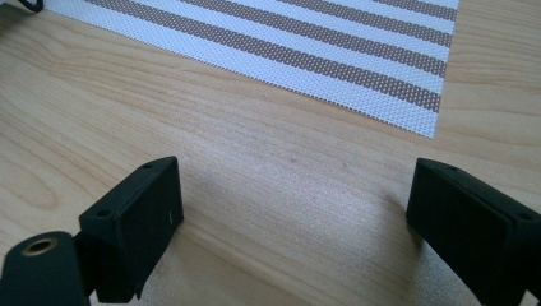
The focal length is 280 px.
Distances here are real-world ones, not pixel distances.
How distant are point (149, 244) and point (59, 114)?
0.308 feet

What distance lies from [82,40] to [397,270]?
0.183 meters

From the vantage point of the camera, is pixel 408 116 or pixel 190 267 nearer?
pixel 190 267

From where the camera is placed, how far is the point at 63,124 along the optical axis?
122mm

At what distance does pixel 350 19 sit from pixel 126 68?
0.397 feet

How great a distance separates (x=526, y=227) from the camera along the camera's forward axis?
2.22 inches

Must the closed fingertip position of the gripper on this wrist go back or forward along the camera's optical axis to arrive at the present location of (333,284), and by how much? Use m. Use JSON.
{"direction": "back", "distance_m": 0.021}

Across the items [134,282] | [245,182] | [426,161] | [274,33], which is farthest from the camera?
[274,33]

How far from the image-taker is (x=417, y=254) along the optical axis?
96 mm

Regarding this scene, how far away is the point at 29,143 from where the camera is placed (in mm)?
117

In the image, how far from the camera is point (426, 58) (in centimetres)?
13.9

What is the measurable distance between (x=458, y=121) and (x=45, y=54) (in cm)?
20.4

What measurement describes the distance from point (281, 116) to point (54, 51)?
0.124 m

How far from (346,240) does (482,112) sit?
89 mm

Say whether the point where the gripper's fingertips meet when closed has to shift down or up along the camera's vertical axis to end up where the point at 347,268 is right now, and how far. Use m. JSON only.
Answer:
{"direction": "down", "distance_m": 0.031}

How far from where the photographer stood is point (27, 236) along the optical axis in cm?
10.0

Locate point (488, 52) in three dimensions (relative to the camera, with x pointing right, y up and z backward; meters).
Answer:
(0.113, 0.052, -0.142)

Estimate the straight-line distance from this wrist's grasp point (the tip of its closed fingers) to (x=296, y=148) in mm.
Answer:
11

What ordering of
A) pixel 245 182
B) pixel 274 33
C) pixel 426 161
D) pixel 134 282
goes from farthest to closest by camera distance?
1. pixel 274 33
2. pixel 245 182
3. pixel 426 161
4. pixel 134 282

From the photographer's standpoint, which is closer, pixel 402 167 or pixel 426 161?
pixel 426 161

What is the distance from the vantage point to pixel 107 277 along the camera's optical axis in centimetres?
6.1

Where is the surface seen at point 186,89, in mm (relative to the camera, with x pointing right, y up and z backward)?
(-39, 30, -131)

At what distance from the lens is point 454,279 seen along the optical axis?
0.092 metres

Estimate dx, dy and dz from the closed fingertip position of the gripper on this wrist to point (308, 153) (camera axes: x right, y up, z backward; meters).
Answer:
(0.007, 0.008, -0.002)

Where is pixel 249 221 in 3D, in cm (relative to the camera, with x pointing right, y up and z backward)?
(-0.7, -2.5, -10.2)

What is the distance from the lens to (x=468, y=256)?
0.067 meters

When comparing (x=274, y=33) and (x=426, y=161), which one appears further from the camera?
(x=274, y=33)
